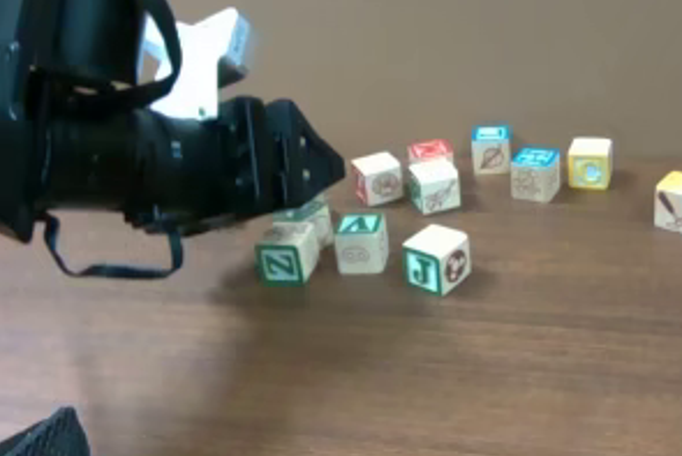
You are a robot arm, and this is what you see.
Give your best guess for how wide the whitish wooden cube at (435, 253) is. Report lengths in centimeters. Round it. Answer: 4 centimeters
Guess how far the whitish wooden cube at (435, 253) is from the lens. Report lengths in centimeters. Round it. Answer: 46 centimeters
